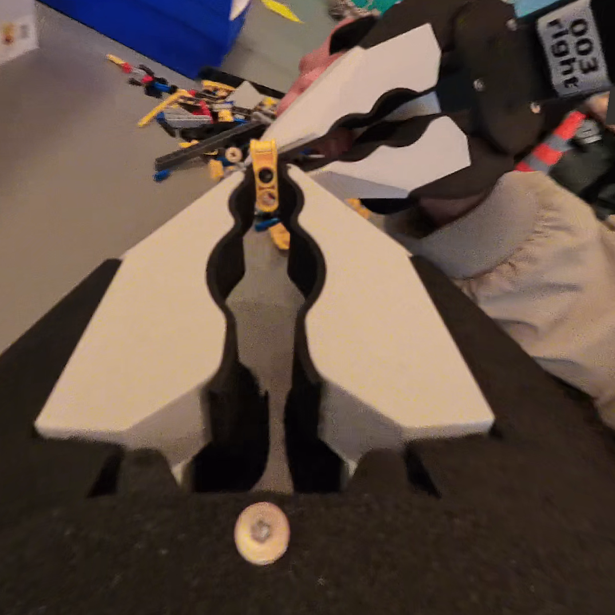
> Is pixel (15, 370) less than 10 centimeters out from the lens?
yes
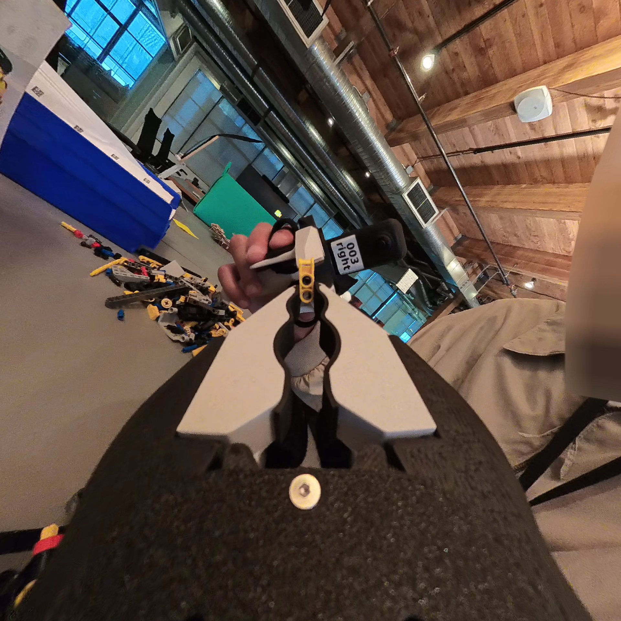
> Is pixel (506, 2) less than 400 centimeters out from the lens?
yes
